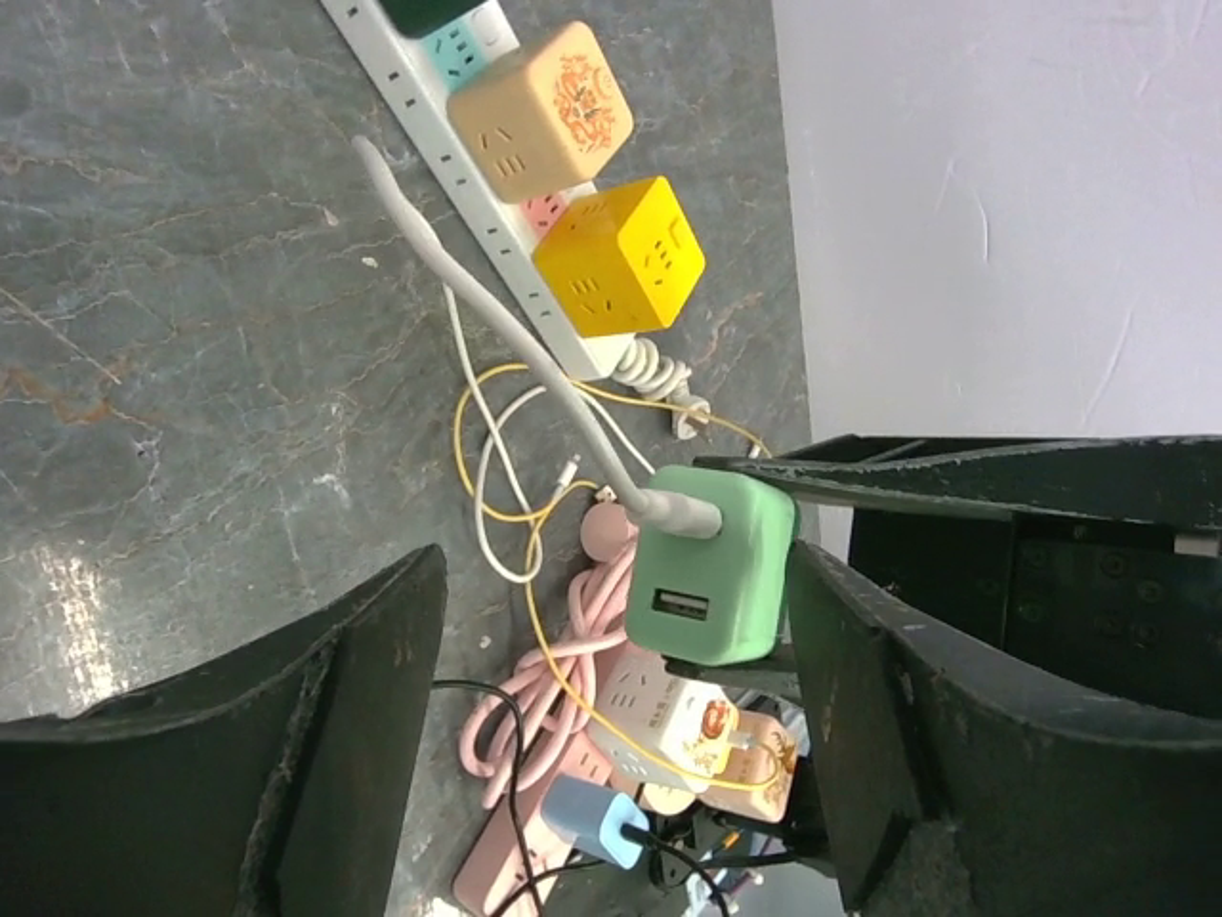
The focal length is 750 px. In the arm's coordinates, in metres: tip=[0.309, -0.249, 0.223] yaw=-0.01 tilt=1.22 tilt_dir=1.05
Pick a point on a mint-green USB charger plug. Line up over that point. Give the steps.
Mint-green USB charger plug: at (707, 597)
Where the gripper would land: (166, 542)
Gap right in the image ≈ 0.016 m
Gap up in the image ≈ -0.009 m
Image right, in the arm's axes = (cos(yaw), sin(yaw)) = (cos(-0.01), sin(-0.01)) = (1.000, -0.010)
Image up, in the arm's axes = (-sin(yaw), cos(yaw)) = (0.010, 1.000)
Move = gap right × image right + gap up × image up = 0.016 × (1.000, -0.010) + (-0.009) × (0.010, 1.000) = (0.016, -0.009) m
Goal = tip + move = (0.309, -0.249) + (0.016, -0.009) = (0.325, -0.258) m
Length of the move = √(0.016² + (-0.009)²) = 0.018 m
Lined up already (within 0.02 m)? 0.018 < 0.02, so yes
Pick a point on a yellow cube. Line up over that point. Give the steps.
Yellow cube: at (621, 258)
Where the gripper would land: (166, 542)
Gap right in the image ≈ 0.164 m
Gap up in the image ≈ 0.135 m
Image right, in the arm's axes = (cos(yaw), sin(yaw)) = (cos(-0.01), sin(-0.01)) = (1.000, -0.010)
Image up, in the arm's axes = (-sin(yaw), cos(yaw)) = (0.010, 1.000)
Move = gap right × image right + gap up × image up = 0.164 × (1.000, -0.010) + 0.135 × (0.010, 1.000) = (0.165, 0.133) m
Goal = tip + move = (0.309, -0.249) + (0.165, 0.133) = (0.474, -0.116) m
Length of the move = √(0.165² + 0.133²) = 0.212 m
Lined up already (within 0.02 m)? 0.212 ≥ 0.02, so no
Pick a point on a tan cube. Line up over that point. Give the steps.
Tan cube: at (541, 119)
Where the gripper would land: (166, 542)
Gap right in the image ≈ 0.107 m
Gap up in the image ≈ 0.182 m
Image right, in the arm's axes = (cos(yaw), sin(yaw)) = (cos(-0.01), sin(-0.01)) = (1.000, -0.010)
Image up, in the arm's axes = (-sin(yaw), cos(yaw)) = (0.010, 1.000)
Move = gap right × image right + gap up × image up = 0.107 × (1.000, -0.010) + 0.182 × (0.010, 1.000) = (0.109, 0.181) m
Goal = tip + move = (0.309, -0.249) + (0.109, 0.181) = (0.418, -0.068) m
Length of the move = √(0.109² + 0.181²) = 0.211 m
Lined up already (within 0.02 m)? 0.211 ≥ 0.02, so no
